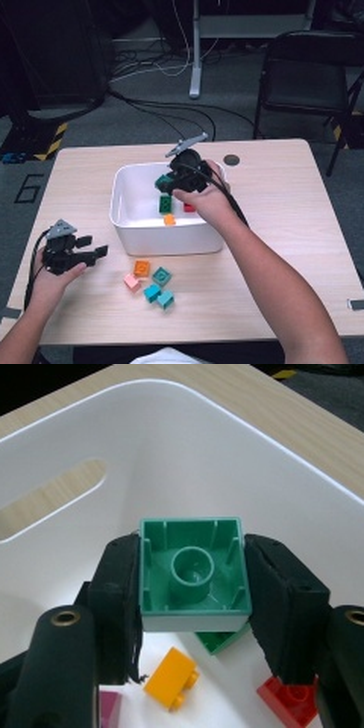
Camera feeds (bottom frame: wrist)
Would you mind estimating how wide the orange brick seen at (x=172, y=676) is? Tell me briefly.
Just about 31 mm.
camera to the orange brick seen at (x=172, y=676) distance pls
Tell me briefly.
211 mm from the camera.
